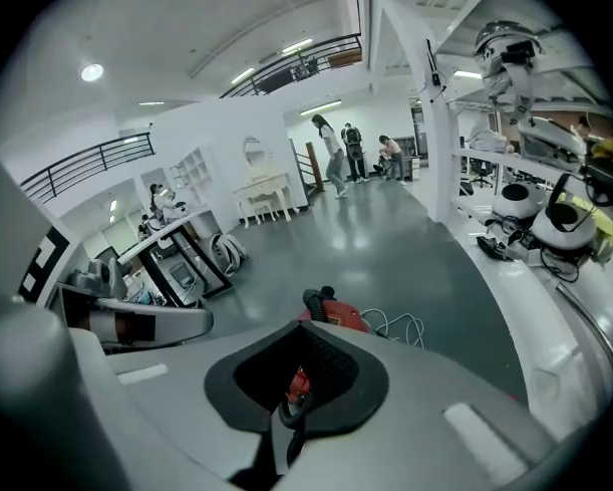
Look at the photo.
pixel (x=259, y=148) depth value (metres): 2.389
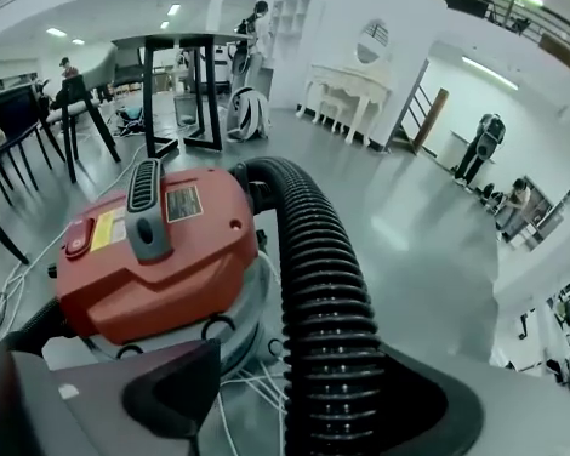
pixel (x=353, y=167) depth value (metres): 1.570
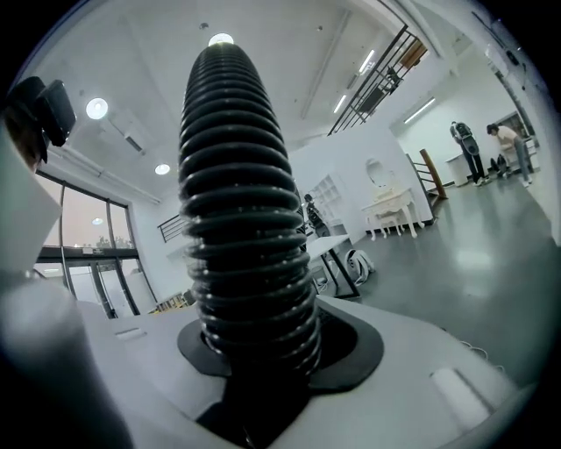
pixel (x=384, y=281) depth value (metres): 1.302
